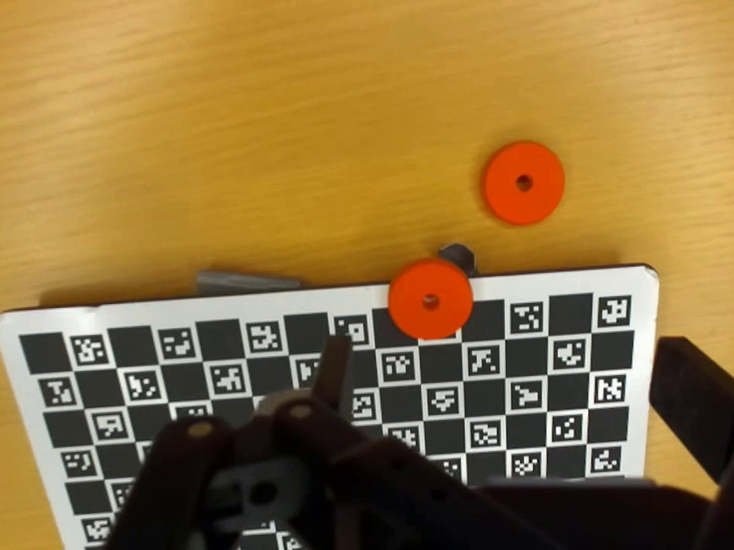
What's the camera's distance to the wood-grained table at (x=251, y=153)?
Its depth is about 259 millimeters.
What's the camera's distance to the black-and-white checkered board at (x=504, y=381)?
Its depth is about 263 millimeters.
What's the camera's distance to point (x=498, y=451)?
Its depth is about 275 millimeters.
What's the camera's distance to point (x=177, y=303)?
Its depth is about 256 millimeters.
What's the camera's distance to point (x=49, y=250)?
Its depth is about 274 millimeters.
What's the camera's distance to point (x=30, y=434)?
Its depth is about 279 millimeters.
